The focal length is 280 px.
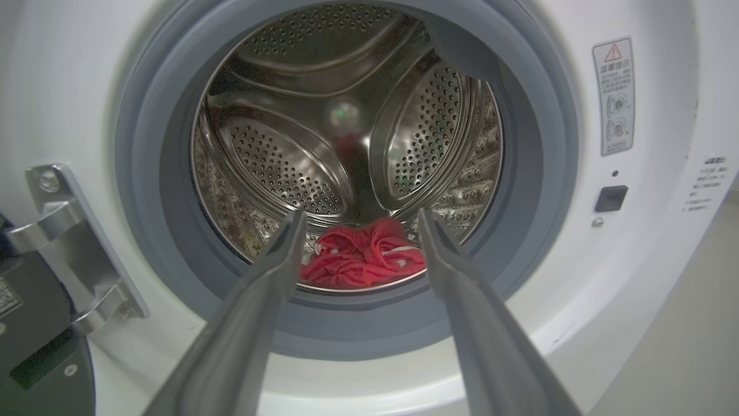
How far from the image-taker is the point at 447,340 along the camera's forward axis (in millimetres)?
299

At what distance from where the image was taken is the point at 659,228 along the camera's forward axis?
0.733 feet

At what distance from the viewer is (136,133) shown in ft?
0.573

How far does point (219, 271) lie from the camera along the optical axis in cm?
27.3

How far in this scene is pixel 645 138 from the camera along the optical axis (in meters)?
0.204

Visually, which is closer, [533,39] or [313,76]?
[533,39]

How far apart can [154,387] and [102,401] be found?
68 mm

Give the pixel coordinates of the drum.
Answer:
(277, 168)

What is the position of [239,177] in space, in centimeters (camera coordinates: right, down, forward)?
(-27.2, -5.0, 60.3)

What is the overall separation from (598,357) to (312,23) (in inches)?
24.10

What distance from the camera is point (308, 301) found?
13.53 inches

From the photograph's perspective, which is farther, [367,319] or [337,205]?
[337,205]

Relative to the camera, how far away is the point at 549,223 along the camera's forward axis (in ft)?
0.756

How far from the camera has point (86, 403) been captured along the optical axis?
0.197 m

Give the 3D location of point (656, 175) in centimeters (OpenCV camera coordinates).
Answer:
(22.5, -2.0, 21.2)

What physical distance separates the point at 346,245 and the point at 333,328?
0.595ft

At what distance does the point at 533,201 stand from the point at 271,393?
33.4 centimetres
